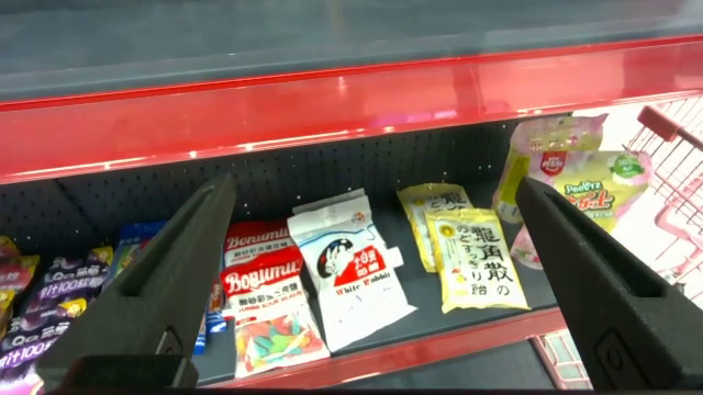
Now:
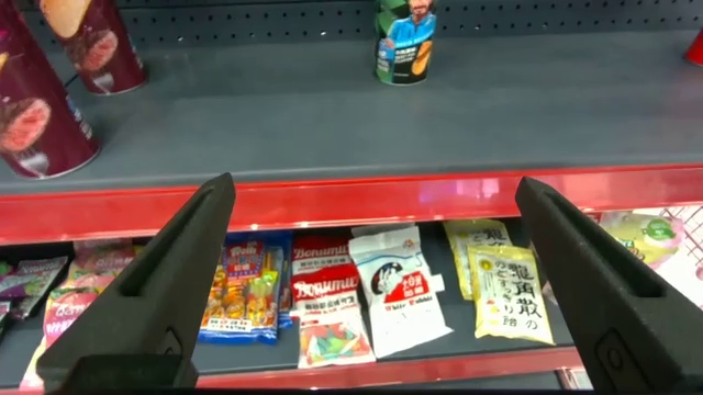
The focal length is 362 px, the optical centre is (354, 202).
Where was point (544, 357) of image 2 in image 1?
[519, 325]
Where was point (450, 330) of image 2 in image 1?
[414, 308]
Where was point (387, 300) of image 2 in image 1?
[337, 282]
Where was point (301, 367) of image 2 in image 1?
[239, 375]
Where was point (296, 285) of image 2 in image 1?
[227, 279]
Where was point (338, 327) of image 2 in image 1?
[282, 321]
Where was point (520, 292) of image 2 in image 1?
[486, 256]
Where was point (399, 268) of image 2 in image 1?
[349, 244]
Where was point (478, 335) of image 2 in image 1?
[445, 309]
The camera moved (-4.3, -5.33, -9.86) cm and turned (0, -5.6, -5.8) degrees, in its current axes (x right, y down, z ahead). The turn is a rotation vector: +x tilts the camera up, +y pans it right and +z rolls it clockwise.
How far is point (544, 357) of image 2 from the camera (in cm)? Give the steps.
In image 1: (519, 325)
Lens distortion: small
Corrected for the turn = (519, 325) rotated by (0, 5.6, 5.8) degrees = (550, 350)
Disparity in y = 350 - 357 = -7 px, too small to triangulate
Depth ~ 62.5 cm
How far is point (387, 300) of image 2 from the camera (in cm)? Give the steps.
In image 1: (337, 282)
Lens distortion: small
Corrected for the turn = (337, 282) rotated by (0, 5.6, 5.8) degrees = (364, 282)
Disparity in x = 364 - 387 = -23 px
Pixels from centre = 364 - 354 = 10 px
Depth = (focal length * move right - pixels from centre * move ahead) / disparity = (362 * (-4.3) - 10 * (-9.86)) / (-23) = (-1556.6 - (-98.6)) / (-23) = -1458 / (-23) = 63.4 cm
